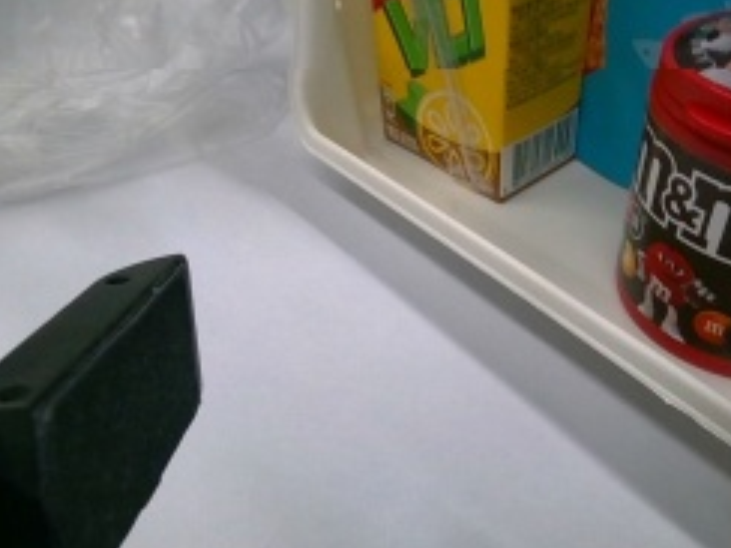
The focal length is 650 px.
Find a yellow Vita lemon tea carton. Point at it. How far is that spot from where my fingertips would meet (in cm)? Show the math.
Where the fingertips would meet: pixel (466, 274), depth ≈ 11.2 cm
Yellow Vita lemon tea carton: pixel (486, 19), depth ≈ 19.0 cm
Ahead = object depth − fingertip depth = 19.0 − 11.2 = 7.8 cm
Right of the fingertips ≈ 1.2 cm
Down from the fingertips ≈ -7.0 cm
Distance = √(ahead² + right² + down²) = √(7.8² + 1.2² + (-7.0)²) = 10.5 cm
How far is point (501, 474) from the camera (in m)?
0.15
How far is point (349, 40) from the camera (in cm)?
24.0
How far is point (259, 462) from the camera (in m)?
0.16
